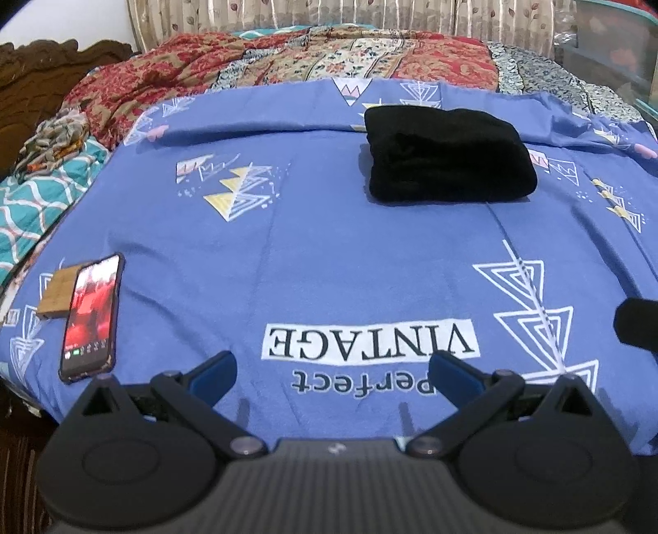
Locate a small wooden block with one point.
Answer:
(56,294)

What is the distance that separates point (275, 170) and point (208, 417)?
414mm

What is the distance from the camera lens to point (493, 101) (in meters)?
0.49

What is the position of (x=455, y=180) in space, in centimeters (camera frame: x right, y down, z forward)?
(13.9, -12.0, 32.6)

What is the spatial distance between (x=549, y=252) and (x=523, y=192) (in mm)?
98

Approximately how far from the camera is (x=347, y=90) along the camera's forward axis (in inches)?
21.43

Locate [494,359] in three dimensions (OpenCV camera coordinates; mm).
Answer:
(122, 60, 210)

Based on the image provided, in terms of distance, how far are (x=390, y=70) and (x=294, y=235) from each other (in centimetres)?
49.8

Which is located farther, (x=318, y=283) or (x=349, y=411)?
(x=318, y=283)

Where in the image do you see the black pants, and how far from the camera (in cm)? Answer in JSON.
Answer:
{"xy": [450, 158], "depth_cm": 30.9}

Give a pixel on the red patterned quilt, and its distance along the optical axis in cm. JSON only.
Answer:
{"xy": [287, 66], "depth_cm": 59.1}

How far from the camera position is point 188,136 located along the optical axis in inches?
21.74

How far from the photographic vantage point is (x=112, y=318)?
250mm

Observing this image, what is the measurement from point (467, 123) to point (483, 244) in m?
0.16

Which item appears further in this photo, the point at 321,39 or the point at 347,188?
the point at 321,39

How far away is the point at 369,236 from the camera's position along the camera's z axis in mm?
316

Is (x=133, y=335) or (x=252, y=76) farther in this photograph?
(x=252, y=76)

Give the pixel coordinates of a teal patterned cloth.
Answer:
[32, 209]

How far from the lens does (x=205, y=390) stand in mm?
106

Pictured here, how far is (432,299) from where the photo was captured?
0.26 meters

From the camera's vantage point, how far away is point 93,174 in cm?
53.8

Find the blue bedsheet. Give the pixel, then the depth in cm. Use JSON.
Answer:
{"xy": [329, 255], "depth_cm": 30.0}

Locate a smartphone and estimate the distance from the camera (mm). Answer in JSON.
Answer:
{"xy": [93, 316], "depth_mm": 251}
